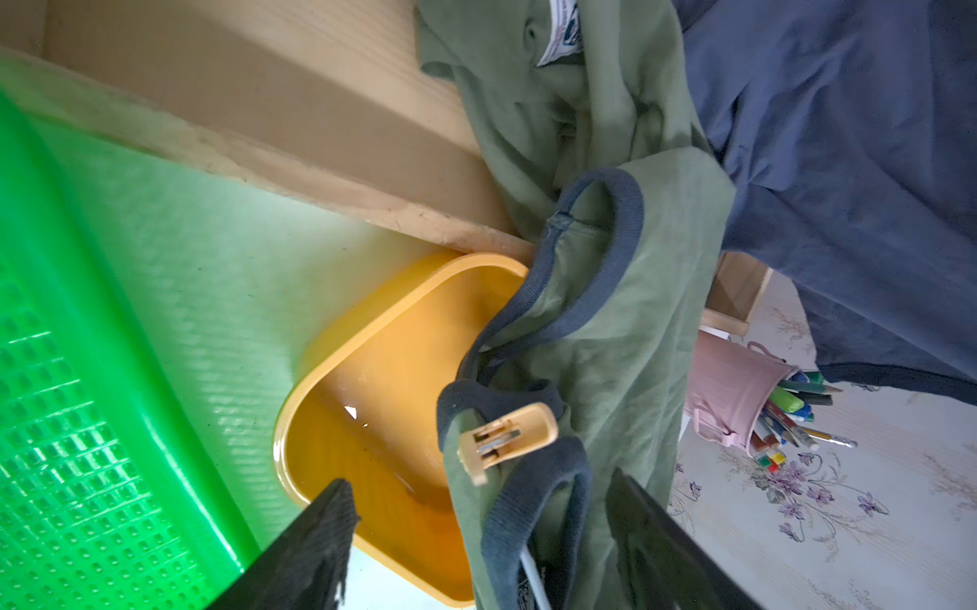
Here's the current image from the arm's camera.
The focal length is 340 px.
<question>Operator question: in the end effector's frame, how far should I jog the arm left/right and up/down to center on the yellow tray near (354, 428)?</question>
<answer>left 4 inches, down 4 inches</answer>
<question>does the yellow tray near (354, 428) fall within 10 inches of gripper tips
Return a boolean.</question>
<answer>true</answer>
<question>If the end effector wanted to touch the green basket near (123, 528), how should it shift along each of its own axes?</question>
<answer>left 8 inches, down 4 inches, forward 2 inches</answer>
